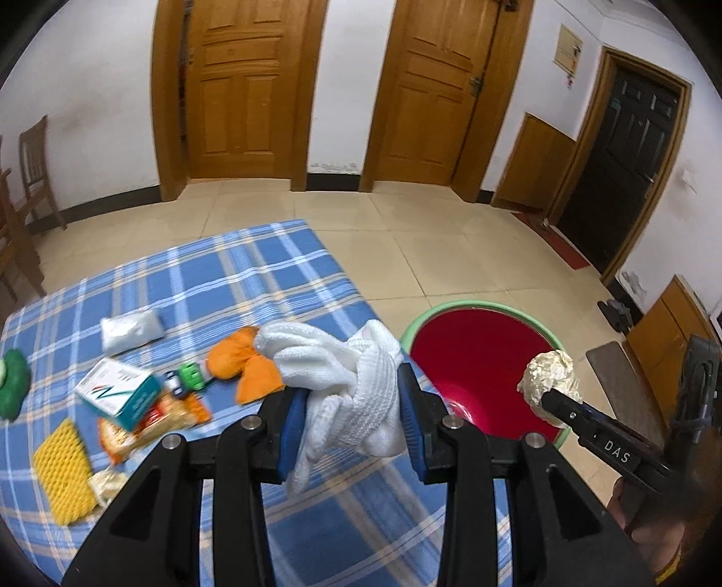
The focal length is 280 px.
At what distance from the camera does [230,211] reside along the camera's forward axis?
4.647 ft

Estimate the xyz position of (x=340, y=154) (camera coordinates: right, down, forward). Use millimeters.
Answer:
(-109, -896, 1557)

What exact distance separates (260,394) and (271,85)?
1.83 m

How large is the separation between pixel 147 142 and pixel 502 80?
237.9 centimetres

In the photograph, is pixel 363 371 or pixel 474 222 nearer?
pixel 363 371

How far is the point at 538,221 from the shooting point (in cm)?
210.2

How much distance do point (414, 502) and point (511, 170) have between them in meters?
2.41

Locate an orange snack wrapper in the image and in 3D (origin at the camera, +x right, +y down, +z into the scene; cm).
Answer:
[149, 422], at (-15.5, 9.2, 14.8)

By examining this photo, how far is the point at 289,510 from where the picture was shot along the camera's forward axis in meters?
0.15

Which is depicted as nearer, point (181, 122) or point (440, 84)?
point (181, 122)

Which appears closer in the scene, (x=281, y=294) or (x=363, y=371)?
(x=363, y=371)

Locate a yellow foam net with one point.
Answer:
(61, 474)

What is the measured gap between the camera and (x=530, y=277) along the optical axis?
4.653ft

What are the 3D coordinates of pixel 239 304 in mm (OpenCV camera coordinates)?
(-121, 6, 268)

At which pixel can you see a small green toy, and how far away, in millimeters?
(190,375), 186 millimeters

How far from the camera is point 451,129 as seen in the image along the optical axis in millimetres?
1786

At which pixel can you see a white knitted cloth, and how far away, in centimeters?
(343, 375), 9.5 centimeters

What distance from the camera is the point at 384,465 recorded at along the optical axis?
0.590 feet

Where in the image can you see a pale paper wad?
(106, 481)

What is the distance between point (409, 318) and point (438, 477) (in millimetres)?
1002

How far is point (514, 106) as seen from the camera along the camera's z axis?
4.670 ft

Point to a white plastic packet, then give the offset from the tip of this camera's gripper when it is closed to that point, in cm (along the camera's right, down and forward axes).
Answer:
[131,328], offset (-21.2, -0.7, 6.5)

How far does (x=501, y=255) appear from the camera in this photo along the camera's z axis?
1522 millimetres
